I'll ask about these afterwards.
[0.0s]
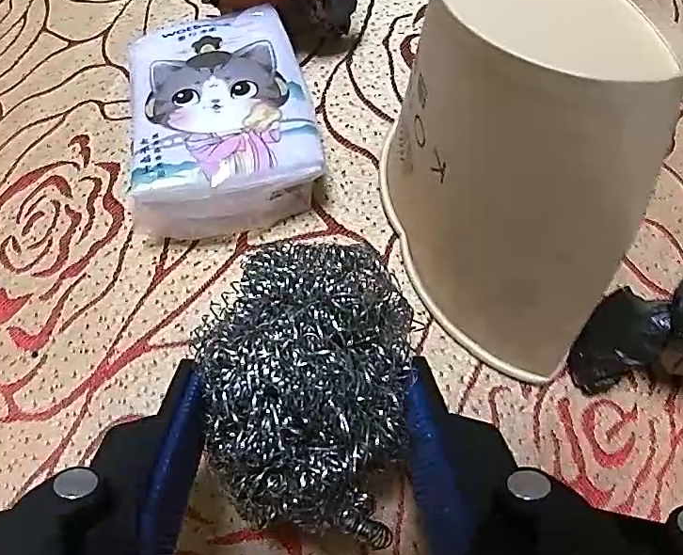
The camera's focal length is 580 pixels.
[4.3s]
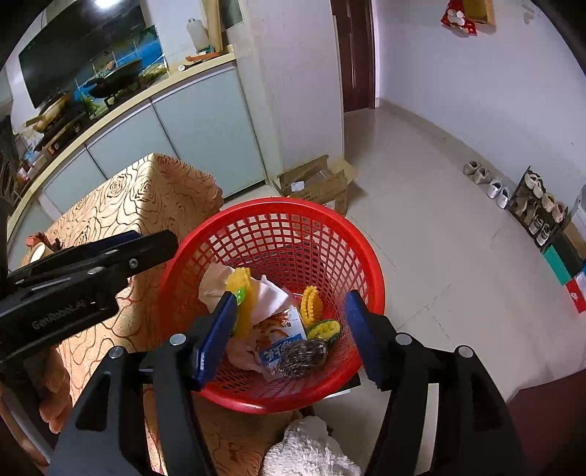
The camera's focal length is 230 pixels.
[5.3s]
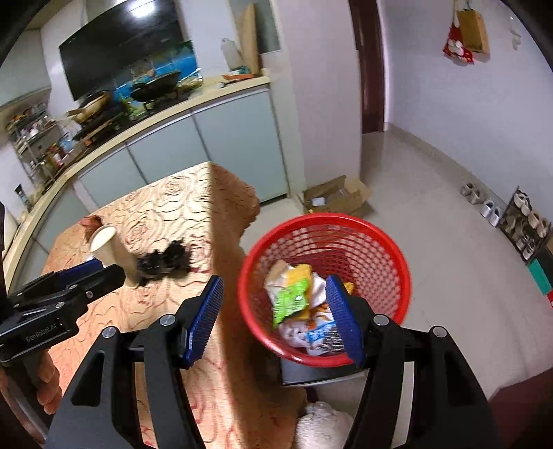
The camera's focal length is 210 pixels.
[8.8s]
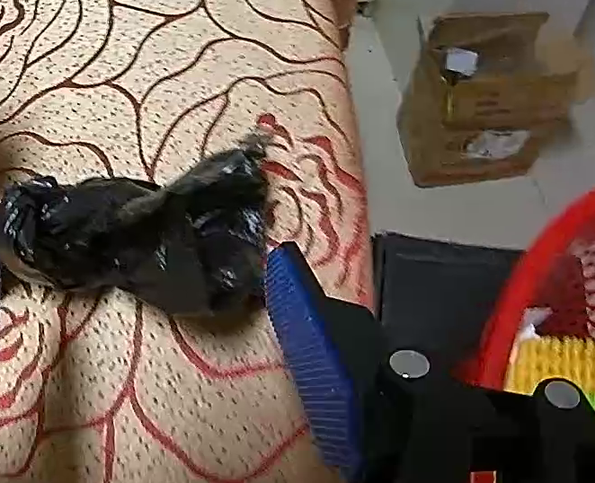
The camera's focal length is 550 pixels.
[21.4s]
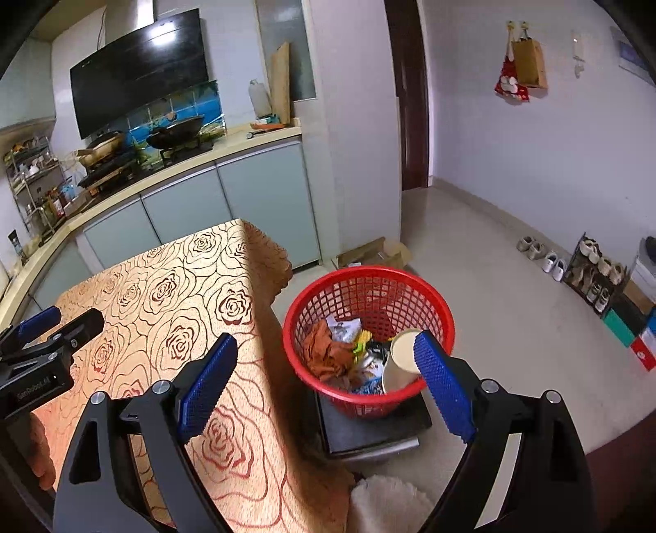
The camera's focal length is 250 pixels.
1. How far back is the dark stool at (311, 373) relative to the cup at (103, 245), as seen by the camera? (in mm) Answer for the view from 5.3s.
90 millimeters
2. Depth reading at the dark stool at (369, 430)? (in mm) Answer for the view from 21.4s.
343 millimeters
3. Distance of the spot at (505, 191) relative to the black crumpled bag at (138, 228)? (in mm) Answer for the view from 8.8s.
997 millimeters
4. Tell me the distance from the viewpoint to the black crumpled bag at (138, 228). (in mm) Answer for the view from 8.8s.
127 millimeters
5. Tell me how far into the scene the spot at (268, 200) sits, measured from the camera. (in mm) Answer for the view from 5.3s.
1349 millimeters
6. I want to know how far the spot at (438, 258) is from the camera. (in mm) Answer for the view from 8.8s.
385 millimeters
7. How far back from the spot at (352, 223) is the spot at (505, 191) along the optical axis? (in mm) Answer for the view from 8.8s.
839 millimeters
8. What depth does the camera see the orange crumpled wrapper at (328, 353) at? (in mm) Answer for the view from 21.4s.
252 millimeters
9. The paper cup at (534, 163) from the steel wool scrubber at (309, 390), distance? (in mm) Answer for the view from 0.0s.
57 millimeters
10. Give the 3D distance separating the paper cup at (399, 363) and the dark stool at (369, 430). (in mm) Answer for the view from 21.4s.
194 millimeters
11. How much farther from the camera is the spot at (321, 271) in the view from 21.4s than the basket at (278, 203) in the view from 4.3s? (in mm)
1177 millimeters
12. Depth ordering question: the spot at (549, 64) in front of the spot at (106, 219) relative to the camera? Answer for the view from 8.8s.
nope
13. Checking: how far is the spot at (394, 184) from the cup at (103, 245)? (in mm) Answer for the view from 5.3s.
1550 millimeters
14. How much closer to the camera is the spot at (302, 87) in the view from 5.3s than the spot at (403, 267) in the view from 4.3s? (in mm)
202 millimeters
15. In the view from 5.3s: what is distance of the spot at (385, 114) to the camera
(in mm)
1787 millimeters
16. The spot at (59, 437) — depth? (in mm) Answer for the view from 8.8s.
138 millimeters
